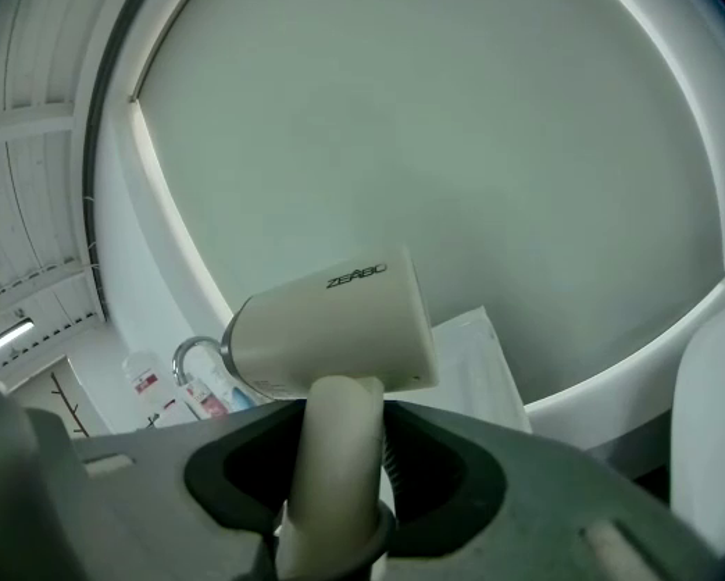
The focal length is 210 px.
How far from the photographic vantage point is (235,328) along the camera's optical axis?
10.2 cm

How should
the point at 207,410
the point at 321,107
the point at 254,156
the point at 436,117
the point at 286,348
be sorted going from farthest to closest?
the point at 207,410 > the point at 254,156 > the point at 321,107 > the point at 436,117 > the point at 286,348

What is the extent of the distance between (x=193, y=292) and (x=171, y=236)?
0.855ft

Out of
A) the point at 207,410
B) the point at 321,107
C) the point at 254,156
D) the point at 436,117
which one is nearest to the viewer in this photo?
the point at 436,117

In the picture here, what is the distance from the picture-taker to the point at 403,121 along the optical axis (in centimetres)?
33.2

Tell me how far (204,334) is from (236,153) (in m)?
0.598

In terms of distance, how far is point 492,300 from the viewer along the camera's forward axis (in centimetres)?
38.7

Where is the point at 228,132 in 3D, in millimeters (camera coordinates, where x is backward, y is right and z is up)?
(-459, -376, 460)

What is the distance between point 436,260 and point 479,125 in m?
0.263

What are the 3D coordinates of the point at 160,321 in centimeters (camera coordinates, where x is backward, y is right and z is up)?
(-73.5, -94.6, -13.6)

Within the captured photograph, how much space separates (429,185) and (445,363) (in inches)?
12.14

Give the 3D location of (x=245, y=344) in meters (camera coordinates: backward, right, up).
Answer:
(-0.095, -0.059, -0.027)

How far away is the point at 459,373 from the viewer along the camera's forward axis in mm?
272

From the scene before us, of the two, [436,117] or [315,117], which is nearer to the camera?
[436,117]

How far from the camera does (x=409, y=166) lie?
359 mm

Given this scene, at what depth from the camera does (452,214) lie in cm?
36.3

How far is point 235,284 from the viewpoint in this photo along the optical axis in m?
0.645

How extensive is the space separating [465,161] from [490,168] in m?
0.046

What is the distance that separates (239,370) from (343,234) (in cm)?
39.0

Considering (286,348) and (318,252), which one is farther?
(318,252)

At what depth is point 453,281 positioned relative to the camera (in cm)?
40.1

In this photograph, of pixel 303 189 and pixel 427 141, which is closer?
pixel 427 141

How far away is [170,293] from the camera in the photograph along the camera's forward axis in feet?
1.903
